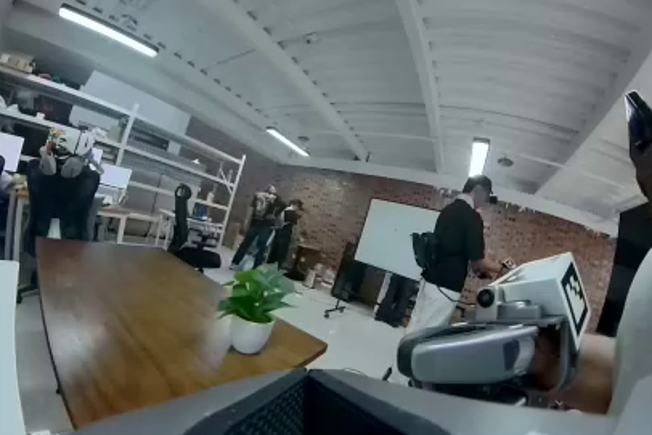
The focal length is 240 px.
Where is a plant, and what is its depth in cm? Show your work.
Pixel: (259, 291)
Edges: (252, 322), (261, 266)
Size in pixels = √((261 − 252)² + (322 − 266)²) = 57 px
True size ≈ 12.2 cm
Depth = focal length × true size ÷ size in pixels = 240 × 12.2 ÷ 57 = 51.4 cm
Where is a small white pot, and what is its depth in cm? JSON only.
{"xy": [249, 336], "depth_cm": 49.6}
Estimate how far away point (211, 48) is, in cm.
246.5
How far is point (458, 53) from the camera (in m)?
1.602
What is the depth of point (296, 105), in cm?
360.0
